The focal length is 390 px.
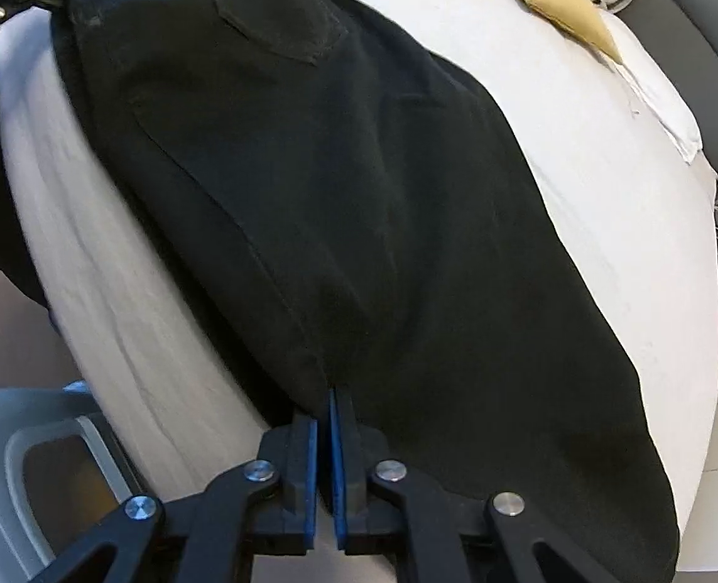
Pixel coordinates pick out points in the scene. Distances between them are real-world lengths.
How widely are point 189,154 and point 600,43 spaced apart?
45.08 inches

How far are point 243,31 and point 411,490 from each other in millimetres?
188

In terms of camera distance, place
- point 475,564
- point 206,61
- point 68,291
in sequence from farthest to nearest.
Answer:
point 206,61
point 68,291
point 475,564

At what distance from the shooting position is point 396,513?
0.064 metres

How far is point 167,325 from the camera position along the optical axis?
10.1 centimetres

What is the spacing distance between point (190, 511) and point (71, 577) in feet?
0.092

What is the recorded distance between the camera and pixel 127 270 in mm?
98

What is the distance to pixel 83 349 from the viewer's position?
0.092 metres

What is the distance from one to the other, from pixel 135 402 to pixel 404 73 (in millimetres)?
236

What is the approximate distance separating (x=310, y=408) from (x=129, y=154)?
101mm

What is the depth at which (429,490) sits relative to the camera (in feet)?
0.219

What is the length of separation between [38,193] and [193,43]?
0.091m

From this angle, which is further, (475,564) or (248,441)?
(248,441)

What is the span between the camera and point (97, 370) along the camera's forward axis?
0.091 metres

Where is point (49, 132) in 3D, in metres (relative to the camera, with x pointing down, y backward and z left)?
(-0.058, -0.097, 0.109)

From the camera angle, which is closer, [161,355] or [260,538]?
[260,538]

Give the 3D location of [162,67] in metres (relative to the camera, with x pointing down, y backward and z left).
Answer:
(-0.092, -0.123, 0.077)

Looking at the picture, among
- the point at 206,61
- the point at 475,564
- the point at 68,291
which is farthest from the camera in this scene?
the point at 206,61

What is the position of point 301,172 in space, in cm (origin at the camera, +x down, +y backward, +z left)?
(-4.7, -14.5, 2.2)

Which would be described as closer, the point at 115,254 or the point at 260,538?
the point at 260,538

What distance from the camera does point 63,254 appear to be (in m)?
0.093

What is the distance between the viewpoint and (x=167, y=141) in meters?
0.119

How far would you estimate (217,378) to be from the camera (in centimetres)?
10.4
